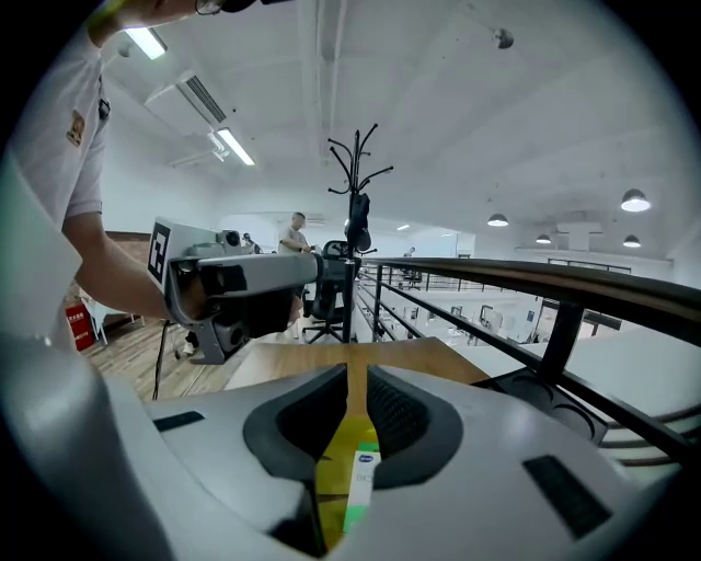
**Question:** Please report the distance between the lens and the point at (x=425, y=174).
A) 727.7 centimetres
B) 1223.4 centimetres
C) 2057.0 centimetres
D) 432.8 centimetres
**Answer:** D) 432.8 centimetres

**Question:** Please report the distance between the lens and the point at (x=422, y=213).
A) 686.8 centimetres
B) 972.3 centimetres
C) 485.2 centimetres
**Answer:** C) 485.2 centimetres

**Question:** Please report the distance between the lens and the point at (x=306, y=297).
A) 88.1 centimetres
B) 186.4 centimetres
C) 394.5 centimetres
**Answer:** B) 186.4 centimetres

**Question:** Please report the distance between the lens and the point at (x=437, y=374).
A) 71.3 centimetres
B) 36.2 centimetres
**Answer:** B) 36.2 centimetres

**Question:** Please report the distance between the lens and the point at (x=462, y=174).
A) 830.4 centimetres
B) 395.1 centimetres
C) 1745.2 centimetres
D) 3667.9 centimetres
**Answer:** B) 395.1 centimetres

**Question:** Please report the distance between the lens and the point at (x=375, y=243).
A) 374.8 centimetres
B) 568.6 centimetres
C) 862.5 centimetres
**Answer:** B) 568.6 centimetres

